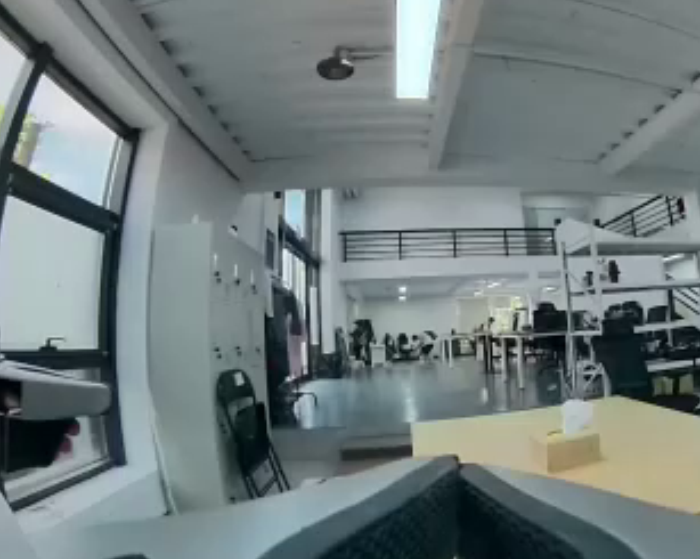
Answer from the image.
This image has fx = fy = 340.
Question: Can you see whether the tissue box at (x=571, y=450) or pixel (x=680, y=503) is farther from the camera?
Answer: The farther one is the tissue box at (x=571, y=450).

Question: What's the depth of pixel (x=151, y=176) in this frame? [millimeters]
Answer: 2281 mm, roughly.

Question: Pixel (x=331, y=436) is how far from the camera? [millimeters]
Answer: That's 3026 mm.

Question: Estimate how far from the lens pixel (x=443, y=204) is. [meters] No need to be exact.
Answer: Maybe 4.80 m.

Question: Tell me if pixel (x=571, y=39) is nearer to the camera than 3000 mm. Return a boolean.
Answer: true

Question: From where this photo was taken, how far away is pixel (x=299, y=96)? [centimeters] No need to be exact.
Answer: About 251 cm from the camera.

